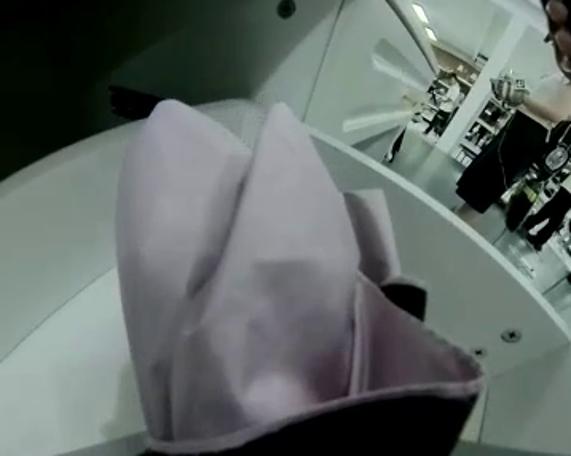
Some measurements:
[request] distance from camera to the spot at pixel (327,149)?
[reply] 16.5cm
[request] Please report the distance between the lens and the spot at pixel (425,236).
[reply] 14.7cm
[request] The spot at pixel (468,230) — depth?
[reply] 13.8cm
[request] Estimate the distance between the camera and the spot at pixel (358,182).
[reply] 16.0cm
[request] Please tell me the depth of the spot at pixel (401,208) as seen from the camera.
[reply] 15.1cm
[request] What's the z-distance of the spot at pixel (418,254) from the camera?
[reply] 15.2cm
